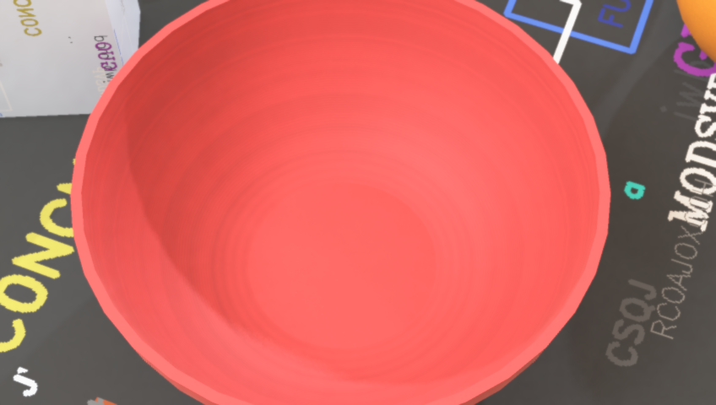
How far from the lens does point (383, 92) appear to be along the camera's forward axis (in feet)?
1.34

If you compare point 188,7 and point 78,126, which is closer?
point 78,126

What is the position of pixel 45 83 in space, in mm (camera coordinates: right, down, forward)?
(-106, -40, 412)

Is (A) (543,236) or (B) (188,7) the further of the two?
(B) (188,7)

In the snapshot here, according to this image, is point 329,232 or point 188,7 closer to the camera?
point 329,232

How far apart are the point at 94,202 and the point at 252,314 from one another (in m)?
0.06

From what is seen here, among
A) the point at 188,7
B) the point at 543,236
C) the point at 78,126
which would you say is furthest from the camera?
the point at 188,7

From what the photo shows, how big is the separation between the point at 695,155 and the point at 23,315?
23.1 cm

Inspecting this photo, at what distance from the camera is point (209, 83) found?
0.40 meters

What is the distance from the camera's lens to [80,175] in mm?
348

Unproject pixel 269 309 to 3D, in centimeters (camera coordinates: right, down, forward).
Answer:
(-2.8, 3.4, 38.5)

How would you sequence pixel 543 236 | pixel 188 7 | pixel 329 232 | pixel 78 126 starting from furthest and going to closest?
pixel 188 7 > pixel 78 126 > pixel 329 232 > pixel 543 236

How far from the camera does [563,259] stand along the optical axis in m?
0.36

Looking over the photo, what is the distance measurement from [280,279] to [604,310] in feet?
0.34

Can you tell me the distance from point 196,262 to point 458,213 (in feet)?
0.28

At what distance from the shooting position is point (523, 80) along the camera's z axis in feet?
1.25

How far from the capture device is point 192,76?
0.39 metres

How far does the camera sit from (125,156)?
37.4 centimetres

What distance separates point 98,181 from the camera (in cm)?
36.0

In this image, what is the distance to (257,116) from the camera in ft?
1.33

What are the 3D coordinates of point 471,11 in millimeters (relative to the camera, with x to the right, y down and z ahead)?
(36, -60, 381)

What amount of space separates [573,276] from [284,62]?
0.405 feet

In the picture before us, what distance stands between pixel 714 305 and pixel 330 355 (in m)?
0.12
